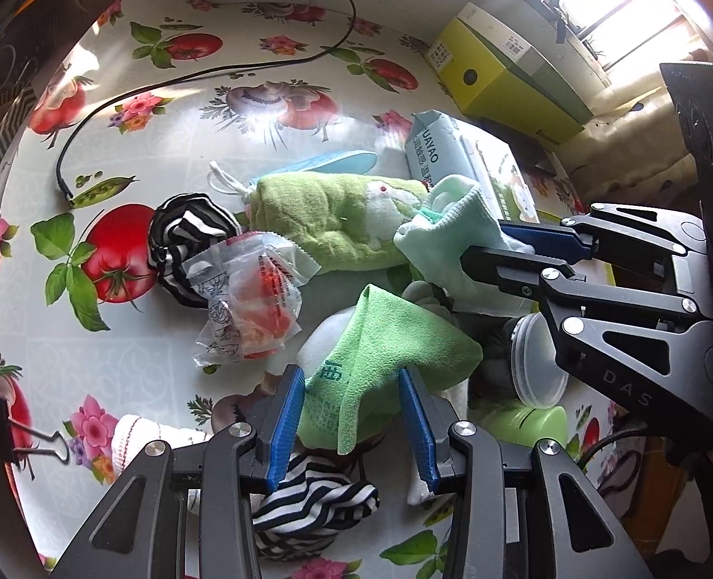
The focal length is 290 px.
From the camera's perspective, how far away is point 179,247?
0.445 feet

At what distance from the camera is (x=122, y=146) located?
0.15 meters

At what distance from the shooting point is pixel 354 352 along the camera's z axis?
0.387 ft

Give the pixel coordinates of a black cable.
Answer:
(209, 71)

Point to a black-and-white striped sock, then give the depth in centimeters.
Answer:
(184, 246), 13.9 centimeters

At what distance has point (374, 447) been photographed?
6.72 inches

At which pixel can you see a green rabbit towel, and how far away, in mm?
[336,217], 157 mm

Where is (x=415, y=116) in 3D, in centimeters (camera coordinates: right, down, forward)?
(5.4, -15.8, 22.9)

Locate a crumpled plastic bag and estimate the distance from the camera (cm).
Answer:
(246, 303), 12.9 cm

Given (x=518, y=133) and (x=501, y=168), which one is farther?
(x=518, y=133)

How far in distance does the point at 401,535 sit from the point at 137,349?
22.1cm

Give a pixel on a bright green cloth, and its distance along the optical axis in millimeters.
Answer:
(389, 346), 122 millimeters

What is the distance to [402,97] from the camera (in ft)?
0.93

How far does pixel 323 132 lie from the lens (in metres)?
0.22

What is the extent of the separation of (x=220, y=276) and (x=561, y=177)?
573 mm

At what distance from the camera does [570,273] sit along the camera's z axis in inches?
3.79

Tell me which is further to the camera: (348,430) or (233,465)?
(348,430)

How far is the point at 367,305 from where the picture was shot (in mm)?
126

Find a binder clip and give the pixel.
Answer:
[22, 440]

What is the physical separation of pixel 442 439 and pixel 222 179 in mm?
176

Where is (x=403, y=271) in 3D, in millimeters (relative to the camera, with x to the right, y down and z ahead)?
(34, -13, 213)

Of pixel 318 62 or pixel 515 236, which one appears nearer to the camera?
pixel 515 236

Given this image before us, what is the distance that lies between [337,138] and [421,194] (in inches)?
3.97
